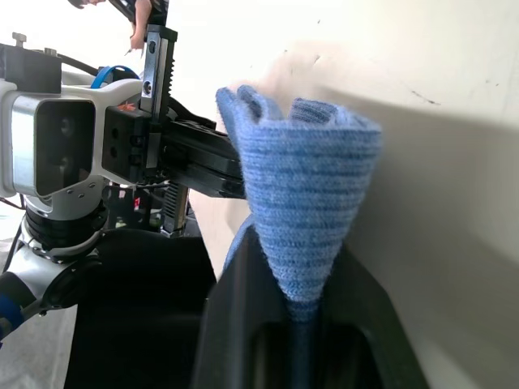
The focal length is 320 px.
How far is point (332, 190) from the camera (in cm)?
6.0
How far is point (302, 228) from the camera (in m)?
0.06
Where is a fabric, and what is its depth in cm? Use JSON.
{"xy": [309, 161], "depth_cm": 5.8}
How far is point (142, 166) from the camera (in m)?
0.16
